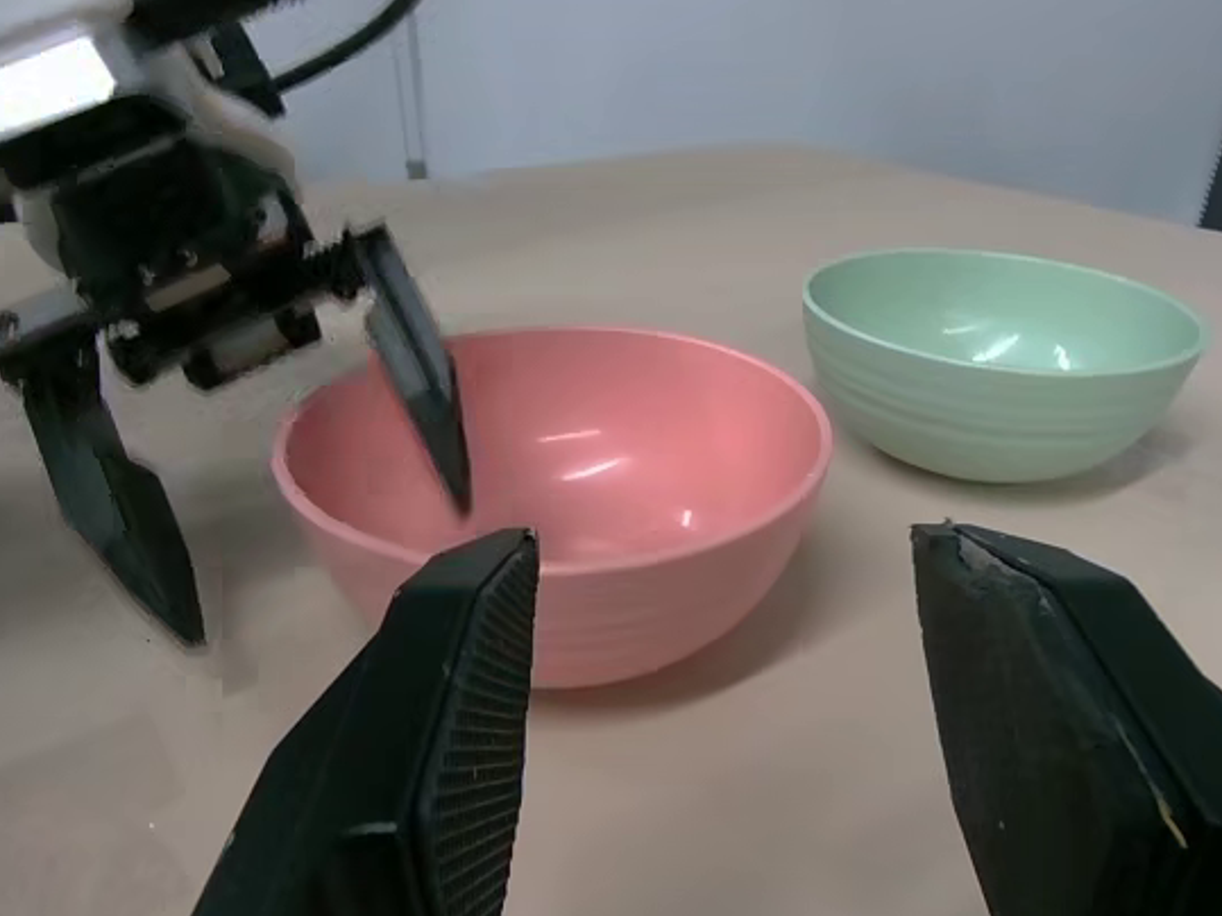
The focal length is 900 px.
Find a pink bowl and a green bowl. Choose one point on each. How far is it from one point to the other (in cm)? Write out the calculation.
Pink bowl: at (660, 459), depth ≈ 26.8 cm
Green bowl: at (1032, 406), depth ≈ 25.2 cm
Offset across the image ≈ 10.6 cm
Depth offset = 26.8 − 25.2 = 1.6 cm
Total distance = √(offset across the image² + depth offset²) = √(10.6² + 1.6²) = 10.7 cm
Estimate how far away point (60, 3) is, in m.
0.132
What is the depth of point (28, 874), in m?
0.171
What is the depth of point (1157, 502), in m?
0.289
